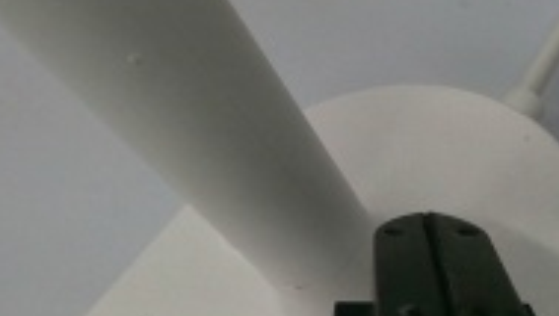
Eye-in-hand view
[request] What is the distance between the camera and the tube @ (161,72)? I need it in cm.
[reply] Roughly 7.7 centimeters.
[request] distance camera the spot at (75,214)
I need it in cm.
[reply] Roughly 22.6 centimeters.
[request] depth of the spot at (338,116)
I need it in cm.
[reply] Roughly 15.3 centimeters.
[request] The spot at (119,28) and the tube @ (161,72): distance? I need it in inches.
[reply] Roughly 0.3 inches.
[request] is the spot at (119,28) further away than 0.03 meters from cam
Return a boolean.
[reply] True
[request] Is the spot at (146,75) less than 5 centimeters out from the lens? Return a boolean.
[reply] False
